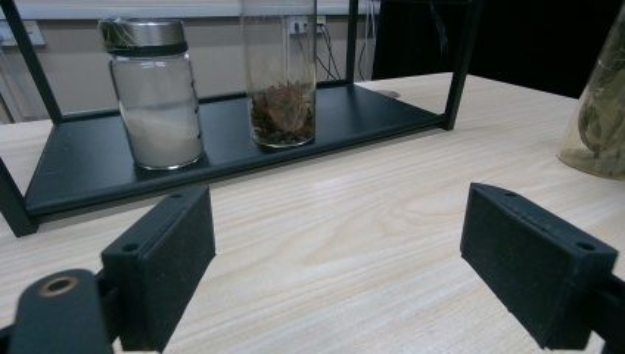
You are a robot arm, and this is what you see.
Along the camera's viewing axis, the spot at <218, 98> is 41.8 centimetres out.
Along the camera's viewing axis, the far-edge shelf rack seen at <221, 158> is 27.5 centimetres out.
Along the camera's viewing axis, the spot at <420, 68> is 146.3 centimetres out.
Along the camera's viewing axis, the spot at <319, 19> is 158.9 centimetres out.
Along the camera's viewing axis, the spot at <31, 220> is 19.8 centimetres out.
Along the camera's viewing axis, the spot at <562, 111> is 43.1 centimetres out.
